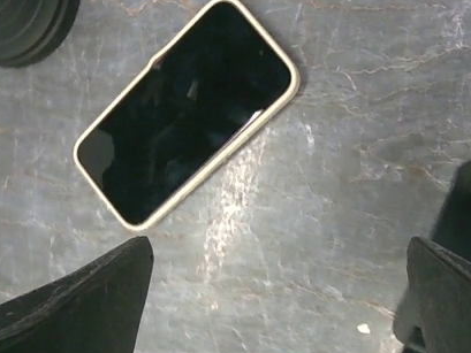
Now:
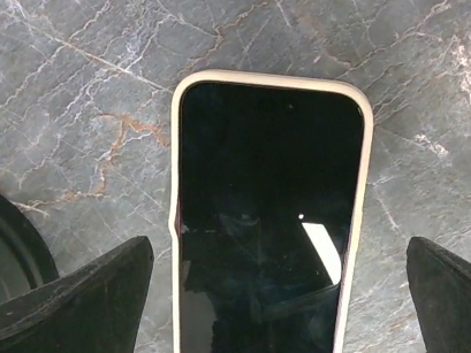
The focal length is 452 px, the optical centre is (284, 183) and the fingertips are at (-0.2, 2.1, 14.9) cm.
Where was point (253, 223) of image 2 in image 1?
[192, 94]
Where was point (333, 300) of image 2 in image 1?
[191, 170]
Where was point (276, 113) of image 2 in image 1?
[252, 51]
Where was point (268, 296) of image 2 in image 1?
[165, 141]
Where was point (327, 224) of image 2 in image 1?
[226, 126]
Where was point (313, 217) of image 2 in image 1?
[222, 116]
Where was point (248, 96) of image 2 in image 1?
[246, 30]
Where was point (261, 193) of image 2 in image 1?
[209, 82]
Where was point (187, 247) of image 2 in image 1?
[148, 78]
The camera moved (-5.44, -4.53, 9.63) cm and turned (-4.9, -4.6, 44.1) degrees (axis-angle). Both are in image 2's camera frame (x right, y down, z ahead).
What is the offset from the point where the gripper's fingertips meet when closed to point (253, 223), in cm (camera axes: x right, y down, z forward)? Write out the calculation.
Match in image 1: (192, 94)
Lens distortion: small
Without the rotation = (192, 94) rotated by (4.9, 4.6, -44.1) degrees = (175, 135)
Disparity in y = 135 - 223 = -88 px
Pixels from centre = 135 - 183 = -48 px
Depth = (focal length * move down - pixels from centre * move ahead) / disparity = (452 * (-4.53) - (-48) * 9.63) / (-88) = (-2047.56 - (-462.24)) / (-88) = -1585.32 / (-88) = 18.0 cm
Right of the camera = (x - centre x) * depth / focal length = (253 - 284) * 18.0 / 452 = -1.2 cm
Down from the camera = (y - centre y) * depth / focal length = (223 - 183) * 18.0 / 452 = 1.6 cm
From the fingertips = (right, down, depth) - fingertips = (-1.2, 1.6, 18.0) - (-0.2, 2.1, 14.9) = (-1.0, -0.5, 3.1) cm
Between the fingers? no
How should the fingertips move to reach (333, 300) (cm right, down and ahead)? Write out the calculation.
Match in image 1: (191, 170)
Lens distortion: small
Without the rotation = (191, 170) rotated by (4.9, 4.6, -44.1) degrees = (228, 190)
Disparity in y = 190 - 300 = -110 px
Pixels from centre = 190 - 183 = 7 px
Depth = (focal length * move down - pixels from centre * move ahead) / disparity = (452 * (-4.53) - 7 * 9.63) / (-110) = (-2047.56 - 67.41) / (-110) = -2114.97 / (-110) = 19.2 cm
Right of the camera = (x - centre x) * depth / focal length = (333 - 284) * 19.2 / 452 = 2.1 cm
Down from the camera = (y - centre y) * depth / focal length = (300 - 183) * 19.2 / 452 = 5.0 cm
From the fingertips = (right, down, depth) - fingertips = (2.1, 5.0, 19.2) - (-0.2, 2.1, 14.9) = (2.3, 2.9, 4.3) cm
Between the fingers? no
